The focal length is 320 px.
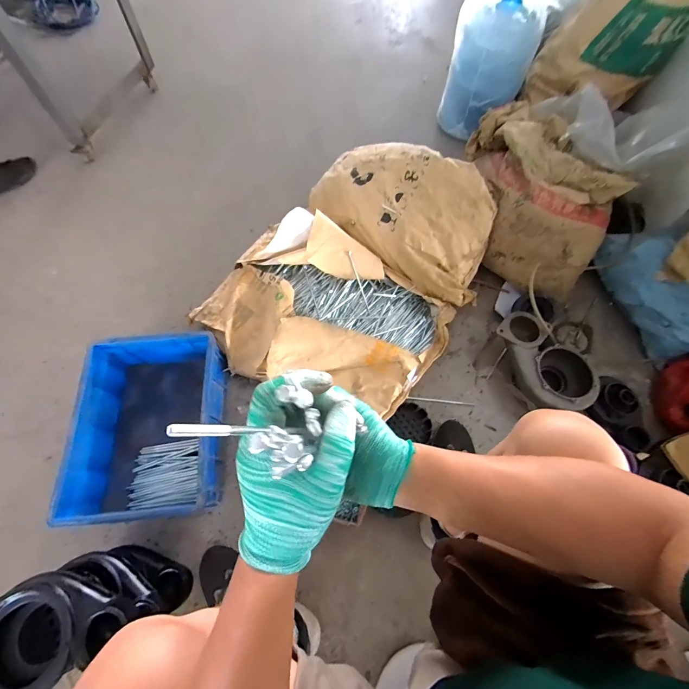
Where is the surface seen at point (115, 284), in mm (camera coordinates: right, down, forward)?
(-706, -186, 989)

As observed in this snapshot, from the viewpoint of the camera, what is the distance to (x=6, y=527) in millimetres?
734

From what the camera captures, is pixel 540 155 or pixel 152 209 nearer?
pixel 540 155

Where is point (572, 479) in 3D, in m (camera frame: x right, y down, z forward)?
(0.207, 0.123, 0.291)

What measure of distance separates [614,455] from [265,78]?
159.4 cm

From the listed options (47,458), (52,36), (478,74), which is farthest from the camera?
(52,36)

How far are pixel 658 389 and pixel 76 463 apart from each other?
57.61 inches

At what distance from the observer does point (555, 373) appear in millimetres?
873

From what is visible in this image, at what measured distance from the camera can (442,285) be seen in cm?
88.5

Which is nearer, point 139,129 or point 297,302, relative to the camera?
point 297,302

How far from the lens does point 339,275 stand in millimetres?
896

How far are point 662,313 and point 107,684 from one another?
1.276 meters

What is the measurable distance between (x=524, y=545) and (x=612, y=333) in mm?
1002

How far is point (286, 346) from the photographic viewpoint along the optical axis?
830 millimetres

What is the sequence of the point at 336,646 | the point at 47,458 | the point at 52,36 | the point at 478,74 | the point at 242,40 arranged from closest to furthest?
the point at 336,646
the point at 47,458
the point at 478,74
the point at 242,40
the point at 52,36

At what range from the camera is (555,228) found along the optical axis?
0.855 metres

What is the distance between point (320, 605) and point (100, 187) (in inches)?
59.71

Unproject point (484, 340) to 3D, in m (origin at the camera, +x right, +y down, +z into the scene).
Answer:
(0.432, -0.013, 0.994)

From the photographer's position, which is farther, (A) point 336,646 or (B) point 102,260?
(B) point 102,260

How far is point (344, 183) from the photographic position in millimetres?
930

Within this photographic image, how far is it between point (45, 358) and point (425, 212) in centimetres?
116.5

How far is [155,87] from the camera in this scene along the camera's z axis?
1342mm

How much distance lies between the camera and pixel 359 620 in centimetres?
68.7
